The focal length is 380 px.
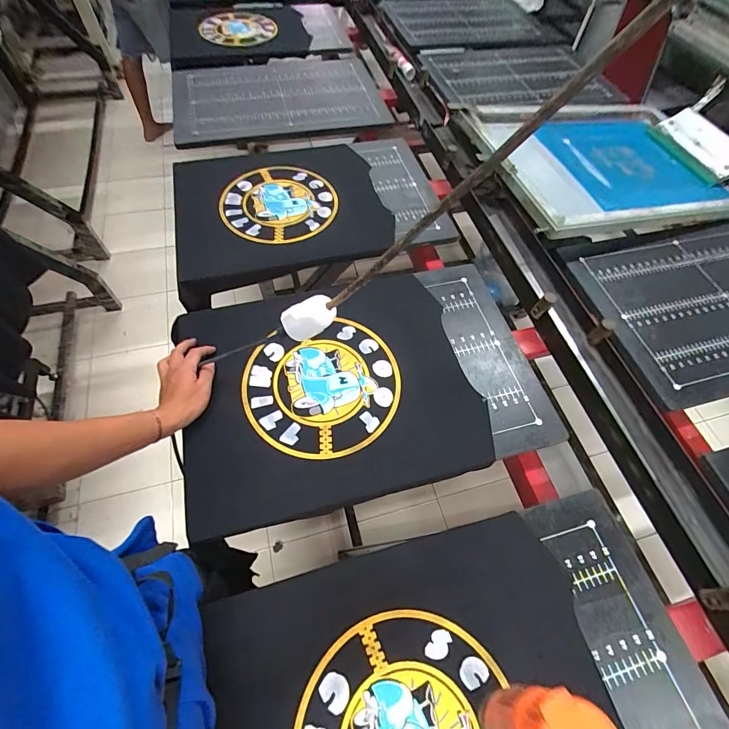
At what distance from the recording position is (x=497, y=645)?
47.2cm

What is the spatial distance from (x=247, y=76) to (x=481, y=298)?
109.2cm

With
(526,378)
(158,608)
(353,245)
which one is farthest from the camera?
(353,245)

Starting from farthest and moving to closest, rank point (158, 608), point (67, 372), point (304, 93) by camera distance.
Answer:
point (67, 372) → point (304, 93) → point (158, 608)

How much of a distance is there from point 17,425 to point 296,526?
1.05 m

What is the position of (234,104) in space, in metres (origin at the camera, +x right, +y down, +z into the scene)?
(-0.411, -0.820, 1.185)

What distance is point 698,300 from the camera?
2.543ft

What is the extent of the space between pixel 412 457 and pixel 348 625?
0.24 meters

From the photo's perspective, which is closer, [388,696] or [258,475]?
[388,696]

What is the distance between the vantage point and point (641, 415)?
64.0 centimetres

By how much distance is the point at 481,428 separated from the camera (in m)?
0.62

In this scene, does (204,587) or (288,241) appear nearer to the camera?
(204,587)

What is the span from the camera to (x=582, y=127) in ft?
3.37

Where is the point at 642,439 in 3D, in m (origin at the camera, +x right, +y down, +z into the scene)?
(0.461, 0.125, 0.621)

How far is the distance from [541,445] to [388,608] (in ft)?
1.10

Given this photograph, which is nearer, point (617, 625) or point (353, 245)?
point (617, 625)

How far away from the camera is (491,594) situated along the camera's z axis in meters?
0.50

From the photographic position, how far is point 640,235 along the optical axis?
860mm

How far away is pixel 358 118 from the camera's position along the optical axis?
115.7 cm

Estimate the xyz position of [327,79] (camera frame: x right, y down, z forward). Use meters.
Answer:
(-0.133, -1.026, 1.350)

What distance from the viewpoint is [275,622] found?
476 millimetres

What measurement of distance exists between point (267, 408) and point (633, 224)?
872 millimetres

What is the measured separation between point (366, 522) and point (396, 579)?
3.016 feet
